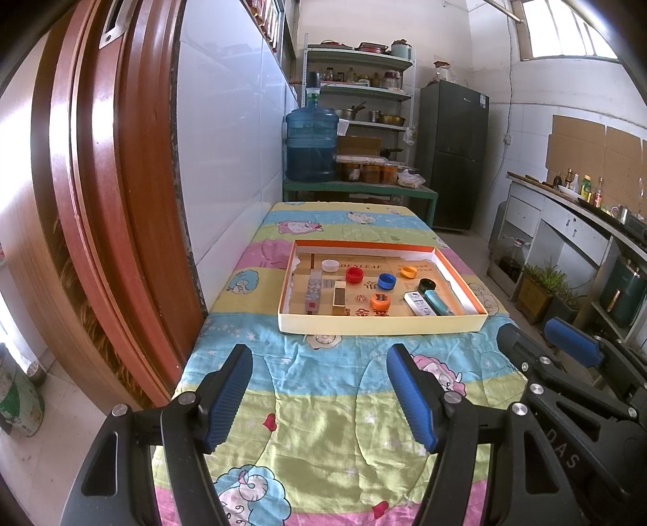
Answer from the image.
[INFO] measured depth of point (305,348): 28.8 centimetres.
[INFO] point (479,127) z distance from camera: 158.9 centimetres.
[INFO] deeper of point (210,270) and point (283,197): Point (283,197).
[INFO] foreground pick, point (326,218) vs point (482,206): Point (326,218).
